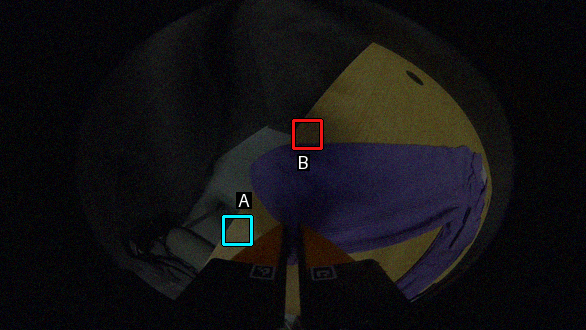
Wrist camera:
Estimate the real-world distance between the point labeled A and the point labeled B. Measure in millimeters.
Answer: 151 millimetres.
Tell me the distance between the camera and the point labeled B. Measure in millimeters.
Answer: 166 millimetres.
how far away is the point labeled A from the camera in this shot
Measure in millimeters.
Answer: 146 millimetres.
